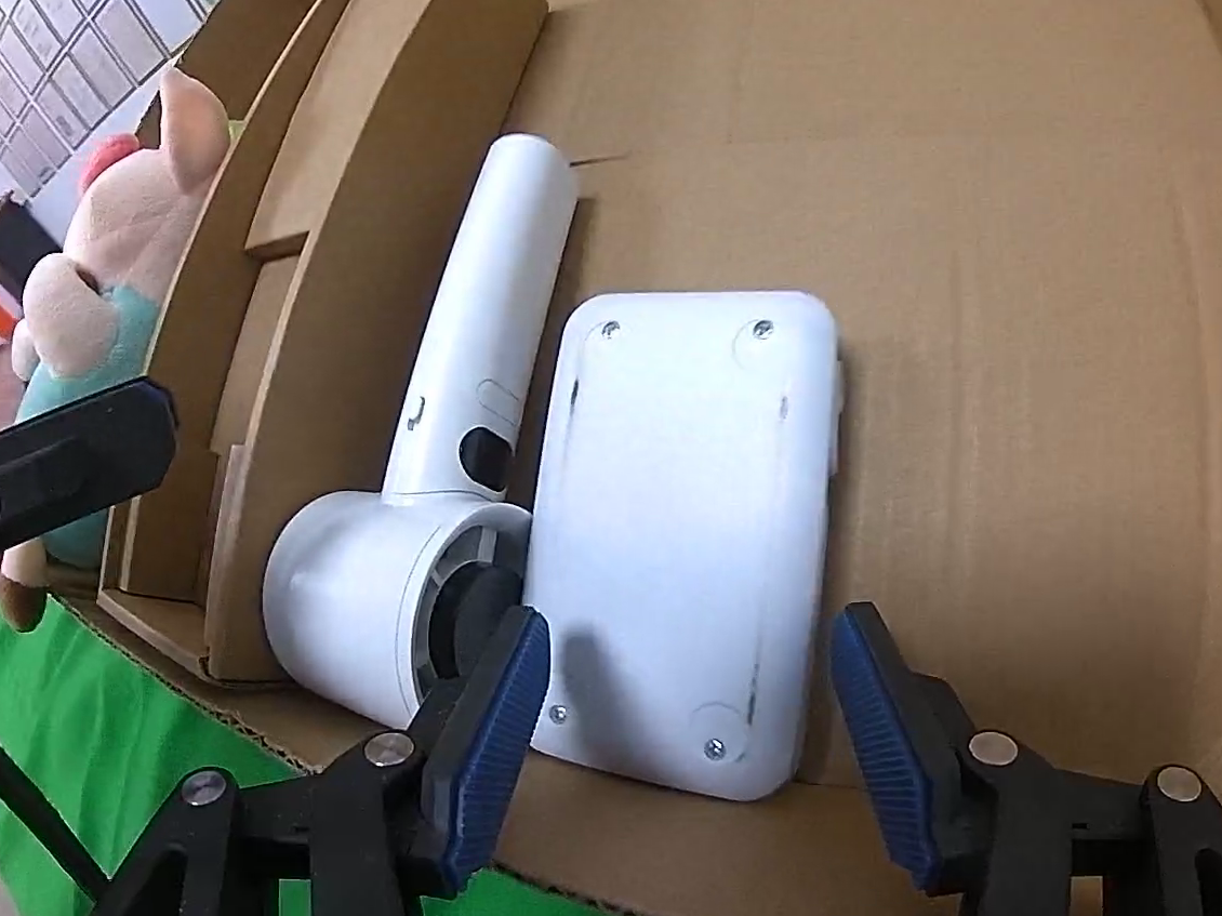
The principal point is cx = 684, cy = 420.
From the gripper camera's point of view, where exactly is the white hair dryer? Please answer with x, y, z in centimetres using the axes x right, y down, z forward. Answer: (-6.4, 2.6, 12.2)
